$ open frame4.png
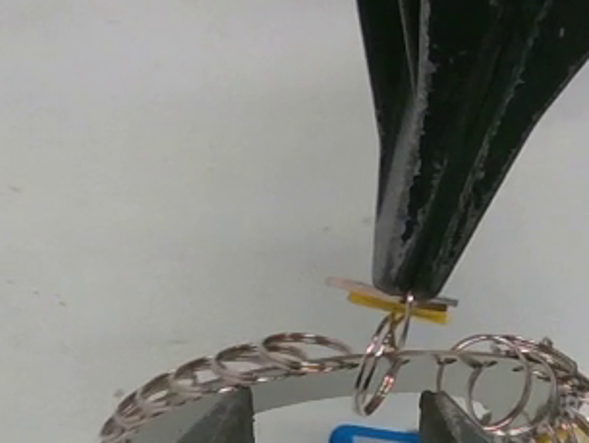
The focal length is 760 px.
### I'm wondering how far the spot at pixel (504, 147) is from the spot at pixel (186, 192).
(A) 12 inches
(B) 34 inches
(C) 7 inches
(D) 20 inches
A

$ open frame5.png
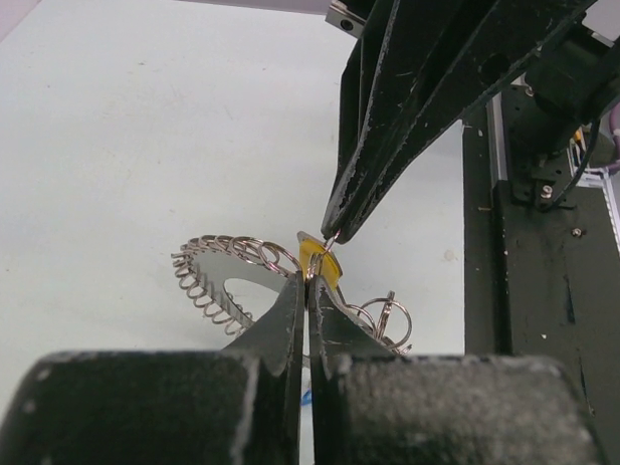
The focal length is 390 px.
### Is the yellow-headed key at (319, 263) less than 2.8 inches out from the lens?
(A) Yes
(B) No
B

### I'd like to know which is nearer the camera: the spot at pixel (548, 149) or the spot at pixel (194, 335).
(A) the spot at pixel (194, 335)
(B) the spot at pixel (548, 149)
A

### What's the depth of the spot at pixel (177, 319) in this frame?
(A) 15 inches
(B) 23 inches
A

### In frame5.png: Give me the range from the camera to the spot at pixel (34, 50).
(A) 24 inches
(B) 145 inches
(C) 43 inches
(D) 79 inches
A

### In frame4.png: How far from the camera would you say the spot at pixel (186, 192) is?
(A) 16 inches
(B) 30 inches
A

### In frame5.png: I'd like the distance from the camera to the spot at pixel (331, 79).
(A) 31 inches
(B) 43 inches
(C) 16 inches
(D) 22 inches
D

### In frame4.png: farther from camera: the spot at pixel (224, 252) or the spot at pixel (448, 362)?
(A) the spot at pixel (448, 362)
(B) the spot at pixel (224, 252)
B

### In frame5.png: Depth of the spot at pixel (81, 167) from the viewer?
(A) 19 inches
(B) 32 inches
A

